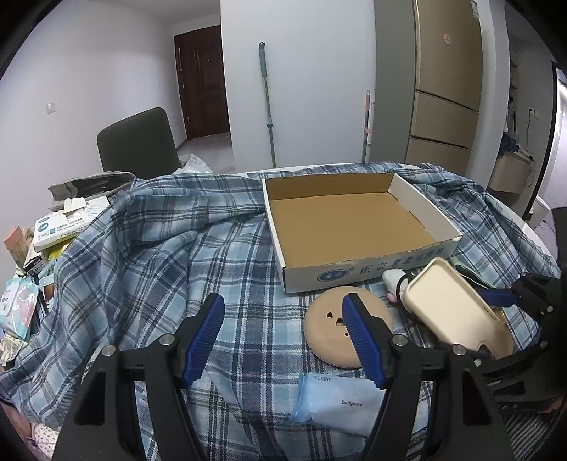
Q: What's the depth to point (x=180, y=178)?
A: Somewhere near 28.0 centimeters.
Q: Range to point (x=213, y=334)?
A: Maybe 9.2 centimeters.
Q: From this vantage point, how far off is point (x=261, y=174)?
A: Roughly 40.7 centimeters.
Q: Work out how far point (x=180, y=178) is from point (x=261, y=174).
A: It's about 16.9 centimeters.
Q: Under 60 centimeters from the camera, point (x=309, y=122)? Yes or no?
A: No.
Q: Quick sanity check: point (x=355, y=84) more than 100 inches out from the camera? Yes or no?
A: No.
